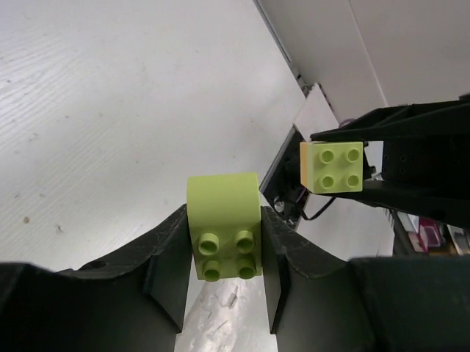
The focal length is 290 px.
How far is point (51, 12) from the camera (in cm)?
29.2
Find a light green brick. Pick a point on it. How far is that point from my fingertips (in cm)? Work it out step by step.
Where the fingertips would meet: pixel (225, 211), depth: about 14.9 cm
Light green brick: pixel (224, 210), depth: about 12.4 cm
Forward = object depth - fingertip depth = 12.4 - 14.9 = -2.5 cm
Right of the fingertips: about 0.0 cm
Down from the fingertips: about -0.3 cm
Total distance = sqrt(forward^2 + right^2 + down^2) = sqrt((-2.5)^2 + 0.0^2 + (-0.3)^2) = 2.5 cm
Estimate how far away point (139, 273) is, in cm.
6.8
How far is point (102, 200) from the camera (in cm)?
29.9
